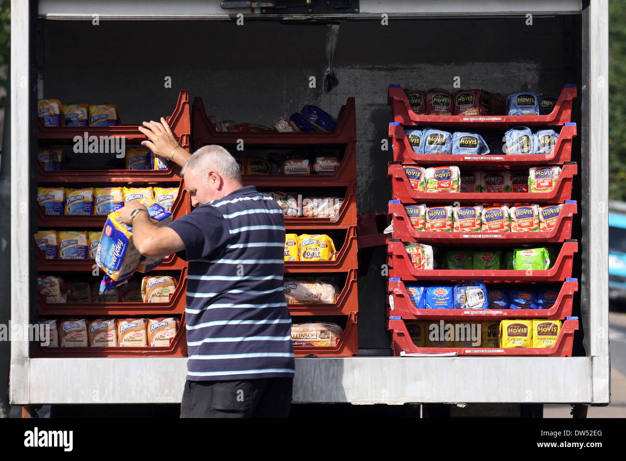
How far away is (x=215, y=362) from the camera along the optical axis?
312cm

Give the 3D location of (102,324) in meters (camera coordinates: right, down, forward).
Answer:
(-1.16, 0.52, 4.10)

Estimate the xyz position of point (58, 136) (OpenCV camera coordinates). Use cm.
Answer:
(-143, -53, 419)

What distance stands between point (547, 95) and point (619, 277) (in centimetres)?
1476

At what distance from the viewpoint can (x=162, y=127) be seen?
162 inches

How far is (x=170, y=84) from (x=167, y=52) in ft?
0.73

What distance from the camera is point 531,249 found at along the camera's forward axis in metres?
4.27

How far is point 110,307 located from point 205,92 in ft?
5.93

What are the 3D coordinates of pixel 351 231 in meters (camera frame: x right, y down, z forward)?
(0.22, 0.01, 4.33)

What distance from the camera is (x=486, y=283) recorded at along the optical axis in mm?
4473

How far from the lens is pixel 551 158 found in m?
4.18

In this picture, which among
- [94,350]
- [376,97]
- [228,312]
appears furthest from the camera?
[376,97]

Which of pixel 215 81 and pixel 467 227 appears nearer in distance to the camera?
pixel 467 227

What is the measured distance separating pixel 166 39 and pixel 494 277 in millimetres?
2772

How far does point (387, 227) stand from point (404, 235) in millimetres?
474

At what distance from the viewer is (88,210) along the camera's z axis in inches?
165

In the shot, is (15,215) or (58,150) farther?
(58,150)

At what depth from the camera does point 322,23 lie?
3.80 meters

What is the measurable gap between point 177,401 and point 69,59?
2.76 metres

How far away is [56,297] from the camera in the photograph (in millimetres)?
4074

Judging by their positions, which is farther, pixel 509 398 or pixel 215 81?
pixel 215 81

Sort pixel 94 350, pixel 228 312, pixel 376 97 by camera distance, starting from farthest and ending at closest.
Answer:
pixel 376 97
pixel 94 350
pixel 228 312

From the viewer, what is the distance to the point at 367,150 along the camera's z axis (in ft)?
17.1
